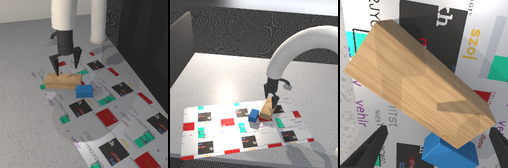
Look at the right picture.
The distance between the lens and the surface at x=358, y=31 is 0.14 meters.
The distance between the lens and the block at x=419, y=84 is 0.12 meters.
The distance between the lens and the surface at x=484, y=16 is 0.12 meters.
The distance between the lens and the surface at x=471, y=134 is 0.14 meters.
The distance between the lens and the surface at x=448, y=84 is 0.12 meters.
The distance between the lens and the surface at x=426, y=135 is 0.20 meters.
